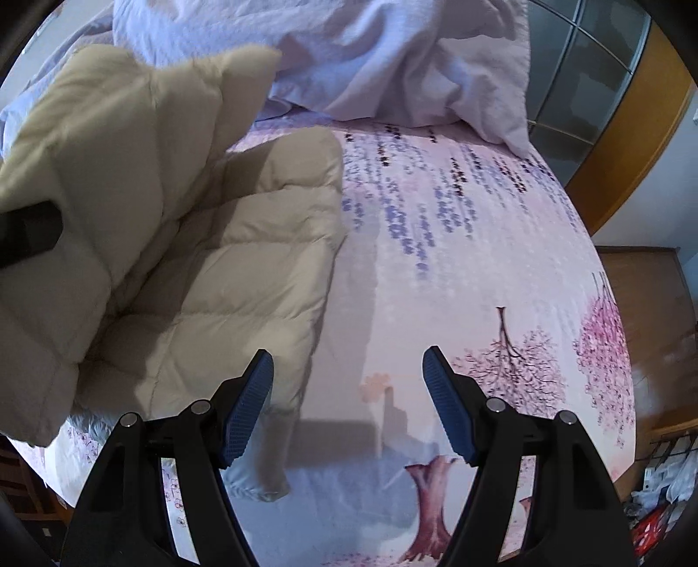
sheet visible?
Yes
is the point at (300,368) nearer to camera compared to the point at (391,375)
Yes
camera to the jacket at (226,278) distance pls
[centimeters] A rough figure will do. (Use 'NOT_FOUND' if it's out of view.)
15cm
